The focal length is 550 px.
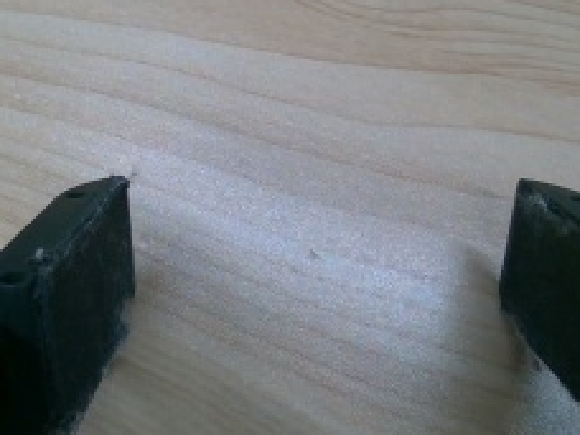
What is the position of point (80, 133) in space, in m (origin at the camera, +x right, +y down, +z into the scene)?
(-0.045, -0.018, 0.116)

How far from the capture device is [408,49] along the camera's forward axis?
0.129 meters

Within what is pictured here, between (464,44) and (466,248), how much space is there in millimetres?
53

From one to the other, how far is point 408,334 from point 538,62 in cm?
7.3

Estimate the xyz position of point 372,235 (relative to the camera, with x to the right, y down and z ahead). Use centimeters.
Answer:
(1.6, 0.3, 10.8)

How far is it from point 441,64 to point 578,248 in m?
0.067

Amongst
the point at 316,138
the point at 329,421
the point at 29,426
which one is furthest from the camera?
the point at 316,138

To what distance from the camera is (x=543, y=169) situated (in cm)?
11.6

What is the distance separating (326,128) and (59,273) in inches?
2.81

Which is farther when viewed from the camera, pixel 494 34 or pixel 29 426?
pixel 494 34

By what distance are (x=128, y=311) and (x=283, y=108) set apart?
54 mm

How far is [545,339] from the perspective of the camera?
0.081 meters

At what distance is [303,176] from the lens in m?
0.113

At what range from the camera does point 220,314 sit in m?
0.100

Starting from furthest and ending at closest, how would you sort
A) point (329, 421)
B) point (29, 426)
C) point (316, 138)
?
1. point (316, 138)
2. point (329, 421)
3. point (29, 426)

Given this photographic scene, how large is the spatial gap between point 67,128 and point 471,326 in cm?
9.1

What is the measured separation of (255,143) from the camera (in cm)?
11.6

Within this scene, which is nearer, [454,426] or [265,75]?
[454,426]

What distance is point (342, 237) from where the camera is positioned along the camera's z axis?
0.108 metres

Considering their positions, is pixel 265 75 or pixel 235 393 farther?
pixel 265 75

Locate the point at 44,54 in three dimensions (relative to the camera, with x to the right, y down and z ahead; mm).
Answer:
(-58, -38, 126)

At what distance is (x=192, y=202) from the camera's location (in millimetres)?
110

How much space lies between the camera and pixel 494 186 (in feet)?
0.373
